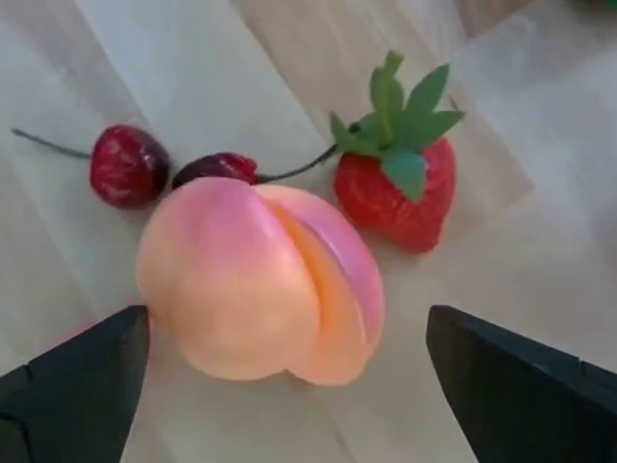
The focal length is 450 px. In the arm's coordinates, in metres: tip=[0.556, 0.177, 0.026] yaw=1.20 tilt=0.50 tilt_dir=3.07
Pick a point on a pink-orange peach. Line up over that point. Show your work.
Pink-orange peach: pixel (262, 284)
Where the gripper would land: (301, 327)
Gap right in the picture ≈ -0.008 m
Gap up in the picture ≈ 0.010 m
Picture right, in the arm's axes = (cos(yaw), sin(yaw)) = (cos(1.20), sin(1.20)) = (0.362, 0.932)
Picture up, in the arm's axes = (-sin(yaw), cos(yaw)) = (-0.932, 0.362)
Move = gap right · picture right + gap up · picture up = -0.008 · (0.362, 0.932) + 0.010 · (-0.932, 0.362) = (-0.012, -0.004) m
Goal = tip + move = (0.556, 0.177) + (-0.012, -0.004) = (0.544, 0.173) m
Length of the move = √((-0.012)² + (-0.004)²) = 0.013 m
Already lined up (within 0.02 m)? 0.013 < 0.02, so yes
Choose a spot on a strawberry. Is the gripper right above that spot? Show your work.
Strawberry: pixel (400, 180)
Where the gripper would land: (301, 327)
Gap right in the picture ≈ 0.024 m
Gap up in the picture ≈ 0.035 m
Picture right, in the arm's axes = (cos(yaw), sin(yaw)) = (cos(1.20), sin(1.20)) = (0.362, 0.932)
Picture up, in the arm's axes = (-sin(yaw), cos(yaw)) = (-0.932, 0.362)
Move = gap right · picture right + gap up · picture up = 0.024 · (0.362, 0.932) + 0.035 · (-0.932, 0.362) = (-0.024, 0.035) m
Goal = tip + move = (0.556, 0.177) + (-0.024, 0.035) = (0.532, 0.212) m
Length of the move = √((-0.024)² + 0.035²) = 0.042 m
Lined up (within 0.02 m)? 0.042 ≥ 0.02, so no
